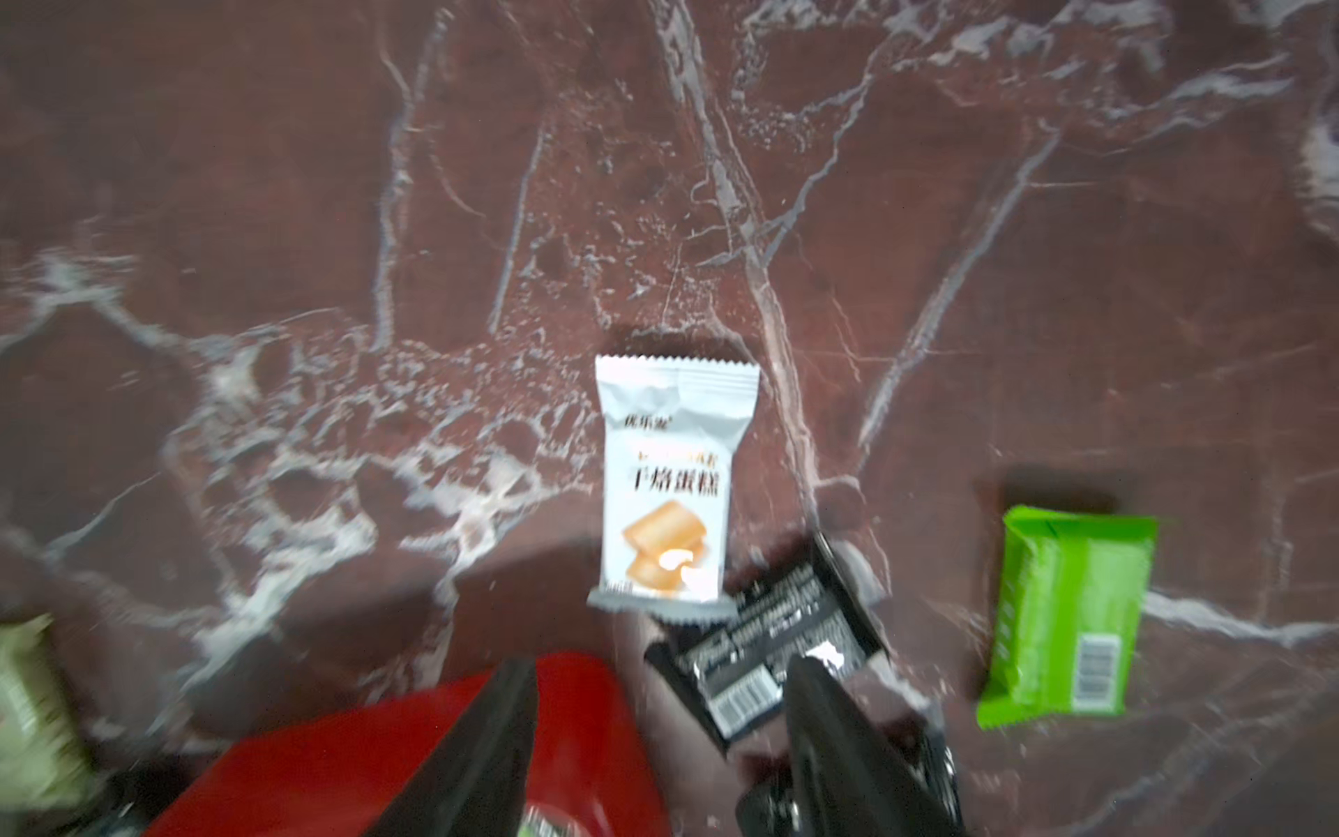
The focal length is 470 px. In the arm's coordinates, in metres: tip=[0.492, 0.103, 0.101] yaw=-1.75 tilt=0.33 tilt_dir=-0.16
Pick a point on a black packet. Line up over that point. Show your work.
Black packet: at (802, 614)
Going straight down, the gripper lands at: (661, 538)
Gap right in the picture ≈ 0.051 m
Gap up in the picture ≈ -0.028 m
Picture right, in the arm's axes = (cos(yaw), sin(yaw)) = (cos(-1.75), sin(-1.75)) = (-0.178, -0.984)
Picture up, in the arm's axes = (-sin(yaw), cos(yaw)) = (0.984, -0.178)
Move = gap right · picture right + gap up · picture up = 0.051 · (-0.178, -0.984) + (-0.028) · (0.984, -0.178) = (-0.037, -0.045) m
Goal = tip + move = (0.492, 0.103) + (-0.037, -0.045) = (0.455, 0.058) m
Length of the move = √((-0.037)² + (-0.045)²) = 0.058 m
Lined up already (within 0.02 m)? 0.058 ≥ 0.02, so no
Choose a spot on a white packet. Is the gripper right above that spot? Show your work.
White packet: at (676, 405)
Going straight down, the gripper lands at: (661, 538)
Gap right in the picture ≈ 0.004 m
Gap up in the picture ≈ 0.043 m
Picture right, in the arm's axes = (cos(yaw), sin(yaw)) = (cos(-1.75), sin(-1.75)) = (-0.178, -0.984)
Picture up, in the arm's axes = (-sin(yaw), cos(yaw)) = (0.984, -0.178)
Move = gap right · picture right + gap up · picture up = 0.004 · (-0.178, -0.984) + 0.043 · (0.984, -0.178) = (0.042, -0.012) m
Goal = tip + move = (0.492, 0.103) + (0.042, -0.012) = (0.534, 0.091) m
Length of the move = √(0.042² + (-0.012)²) = 0.044 m
Lined up (within 0.02 m)? 0.044 ≥ 0.02, so no
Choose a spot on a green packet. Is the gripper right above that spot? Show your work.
Green packet: at (1076, 559)
Going straight down, the gripper lands at: (661, 538)
Gap right in the picture ≈ 0.145 m
Gap up in the picture ≈ -0.006 m
Picture right, in the arm's axes = (cos(yaw), sin(yaw)) = (cos(-1.75), sin(-1.75)) = (-0.178, -0.984)
Picture up, in the arm's axes = (-sin(yaw), cos(yaw)) = (0.984, -0.178)
Move = gap right · picture right + gap up · picture up = 0.145 · (-0.178, -0.984) + (-0.006) · (0.984, -0.178) = (-0.032, -0.142) m
Goal = tip + move = (0.492, 0.103) + (-0.032, -0.142) = (0.460, -0.039) m
Length of the move = √((-0.032)² + (-0.142)²) = 0.146 m
Lined up (within 0.02 m)? 0.146 ≥ 0.02, so no
